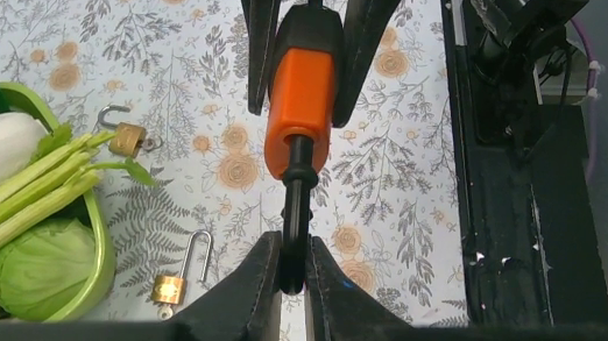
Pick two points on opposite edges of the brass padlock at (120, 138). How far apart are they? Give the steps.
True span ≈ 3.9 cm
Edge pixels: (109, 150), (133, 125)
Span in pixels = √((133 - 109)² + (150 - 125)²) = 35 px
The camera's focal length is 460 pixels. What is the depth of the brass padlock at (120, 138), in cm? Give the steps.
Depth = focal length · true span / span in pixels = 460 · 3.9 / 35 = 51.3 cm
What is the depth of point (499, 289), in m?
0.440
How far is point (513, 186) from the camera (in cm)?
47.4
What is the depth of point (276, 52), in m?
0.143
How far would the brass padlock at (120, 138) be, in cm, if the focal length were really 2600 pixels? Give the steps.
Depth = focal length · true span / span in pixels = 2600 · 3.9 / 35 = 289.7 cm
